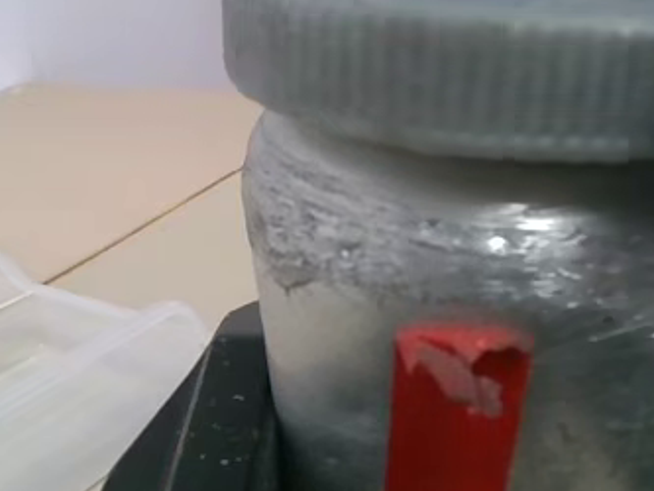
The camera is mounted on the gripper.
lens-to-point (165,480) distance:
6.3 cm.
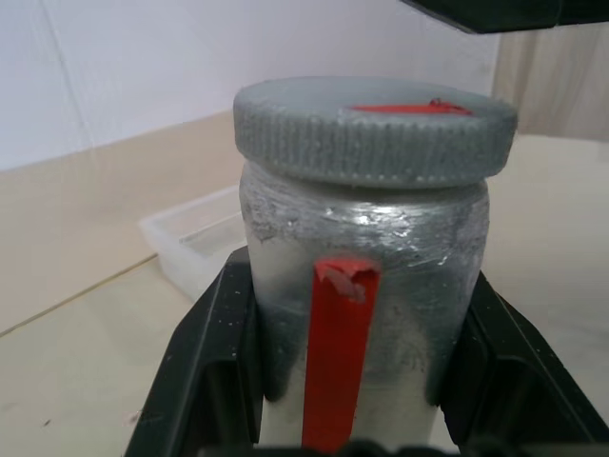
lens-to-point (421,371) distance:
6.6 cm.
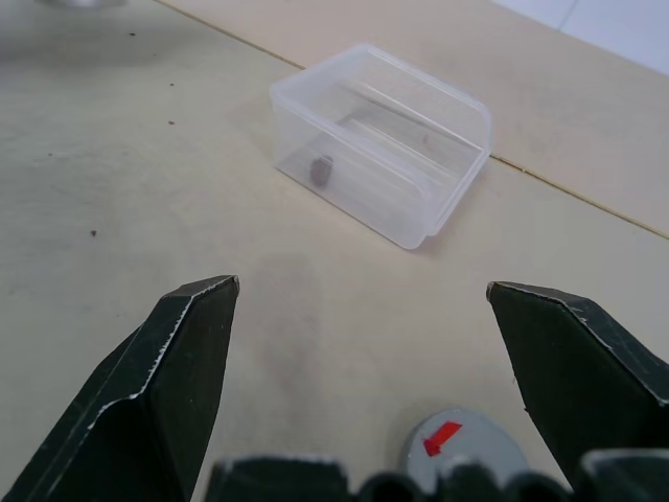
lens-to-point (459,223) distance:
23.9 cm.
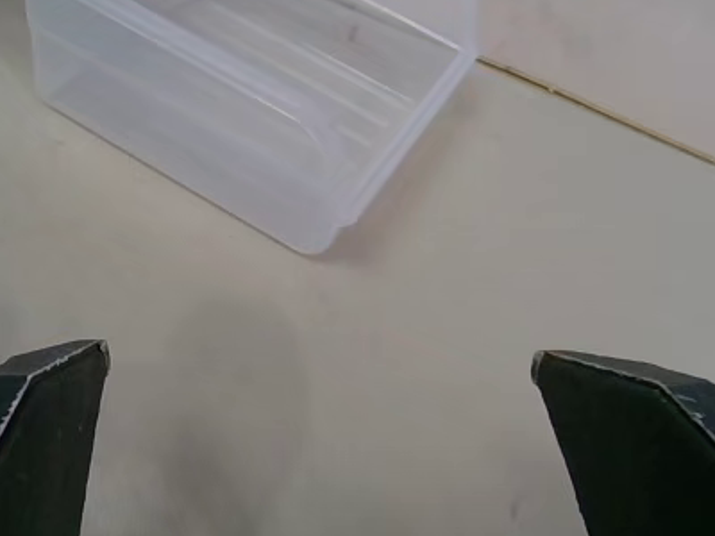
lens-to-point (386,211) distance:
20.4 cm.
